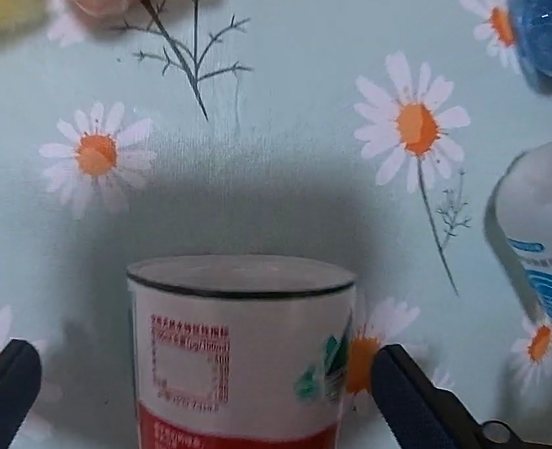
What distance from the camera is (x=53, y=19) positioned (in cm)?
12.0

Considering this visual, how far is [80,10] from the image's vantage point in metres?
0.12

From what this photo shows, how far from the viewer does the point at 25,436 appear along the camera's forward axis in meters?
0.12

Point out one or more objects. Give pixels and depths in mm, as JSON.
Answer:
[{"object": "red-and-white Nongfu Spring bottle", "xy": [244, 421], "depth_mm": 87}]

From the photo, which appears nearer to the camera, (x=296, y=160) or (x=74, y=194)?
(x=74, y=194)

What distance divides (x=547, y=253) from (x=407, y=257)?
2.49 inches

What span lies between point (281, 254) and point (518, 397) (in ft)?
0.60

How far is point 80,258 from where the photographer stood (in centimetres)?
12.9

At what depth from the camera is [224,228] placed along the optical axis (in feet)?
0.47

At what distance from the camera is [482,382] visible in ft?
0.61

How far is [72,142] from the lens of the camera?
0.412ft

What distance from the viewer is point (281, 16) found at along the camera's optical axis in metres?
0.14

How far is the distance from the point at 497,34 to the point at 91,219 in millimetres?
218

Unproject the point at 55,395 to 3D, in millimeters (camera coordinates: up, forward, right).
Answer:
(-66, 128, -82)

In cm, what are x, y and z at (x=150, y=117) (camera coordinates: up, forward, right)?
(3.8, 13.3, -4.3)

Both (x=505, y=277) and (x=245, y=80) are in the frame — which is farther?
(x=505, y=277)

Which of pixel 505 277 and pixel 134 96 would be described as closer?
pixel 134 96

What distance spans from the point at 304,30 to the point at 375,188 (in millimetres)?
68
